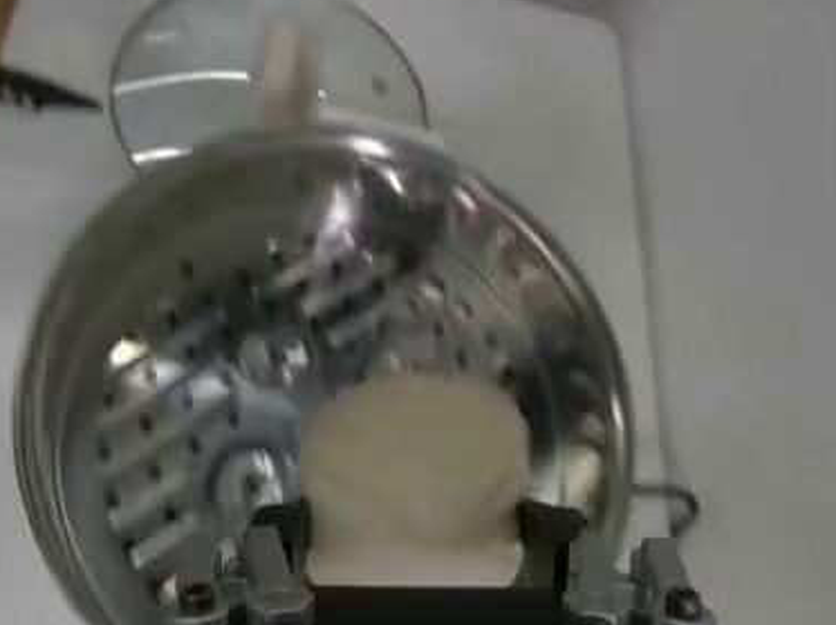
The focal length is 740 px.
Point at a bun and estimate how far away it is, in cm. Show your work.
Pixel: (406, 473)
Edge pixels: (303, 479), (530, 479)
Size in the image = 530 - 303 = 227 px
True size ≈ 7.2 cm
Depth = focal length · true size / size in the image = 740 · 7.2 / 227 = 23.5 cm
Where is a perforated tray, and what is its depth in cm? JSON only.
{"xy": [182, 413], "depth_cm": 37.1}
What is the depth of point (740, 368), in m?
0.568
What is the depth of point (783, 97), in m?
0.567
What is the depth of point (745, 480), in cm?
54.6
